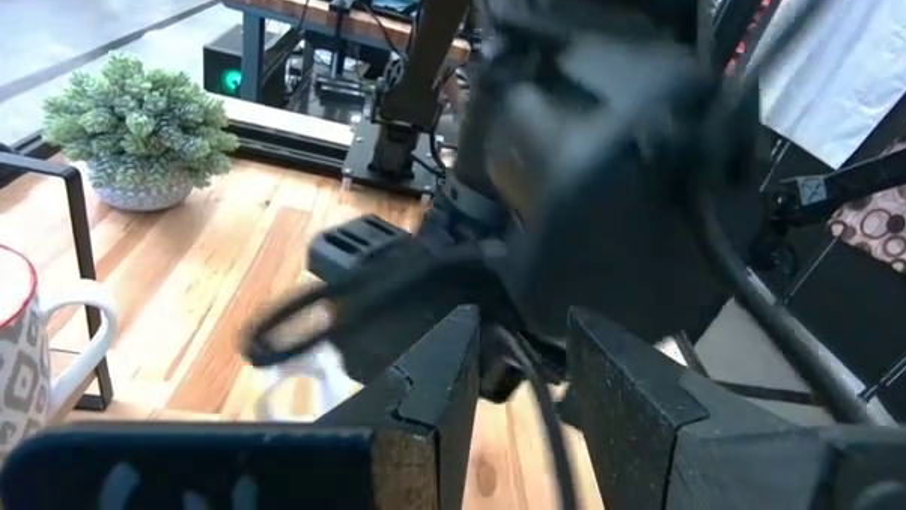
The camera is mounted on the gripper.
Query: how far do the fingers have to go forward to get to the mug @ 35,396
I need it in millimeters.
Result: 92 mm
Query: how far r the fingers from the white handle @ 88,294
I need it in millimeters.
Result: 238 mm
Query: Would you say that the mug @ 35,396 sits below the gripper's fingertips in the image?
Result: yes
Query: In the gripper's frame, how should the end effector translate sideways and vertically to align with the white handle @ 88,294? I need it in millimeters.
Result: 203 mm left, then 48 mm down
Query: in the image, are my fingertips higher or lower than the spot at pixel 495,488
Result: higher
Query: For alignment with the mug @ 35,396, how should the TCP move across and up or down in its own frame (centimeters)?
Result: 22.3 cm left, then 9.0 cm down
